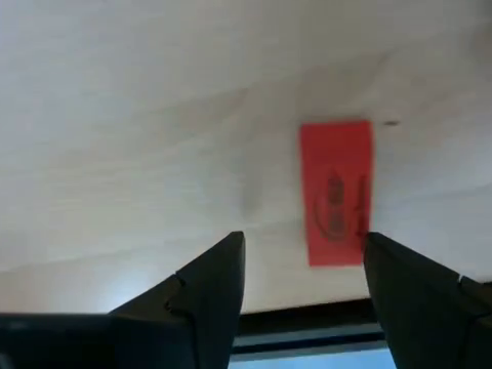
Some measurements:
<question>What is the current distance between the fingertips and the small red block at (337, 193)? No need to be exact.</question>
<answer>2 cm.</answer>
